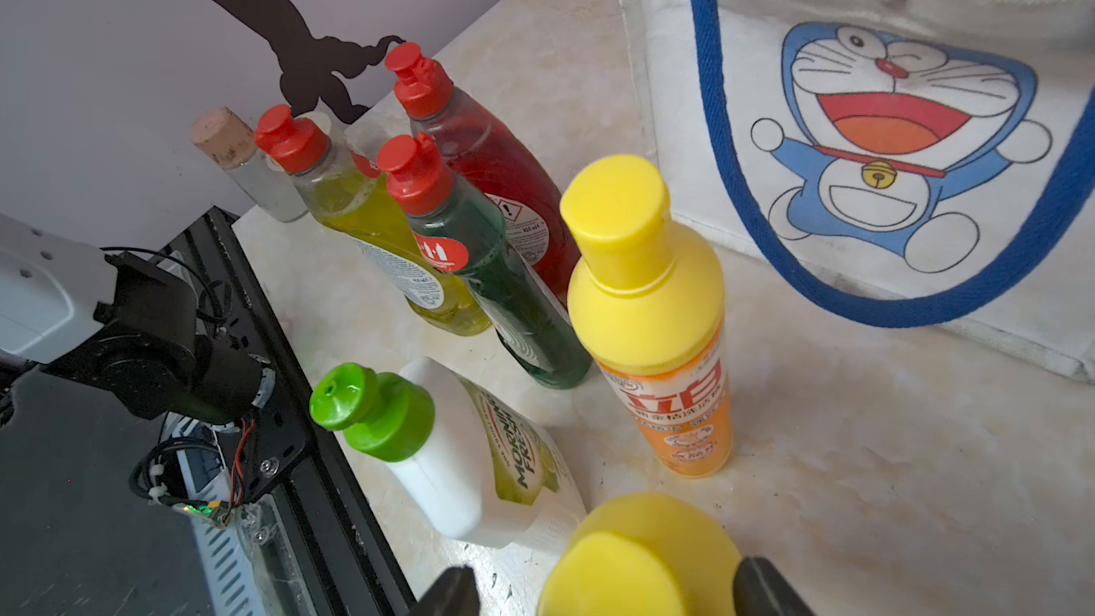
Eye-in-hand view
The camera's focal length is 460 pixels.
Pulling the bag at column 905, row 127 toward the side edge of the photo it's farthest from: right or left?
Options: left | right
left
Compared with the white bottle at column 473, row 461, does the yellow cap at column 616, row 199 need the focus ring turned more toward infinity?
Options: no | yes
no
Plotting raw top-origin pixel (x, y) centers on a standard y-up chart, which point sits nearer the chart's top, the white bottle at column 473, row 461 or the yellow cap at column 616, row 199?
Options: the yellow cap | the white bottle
the white bottle
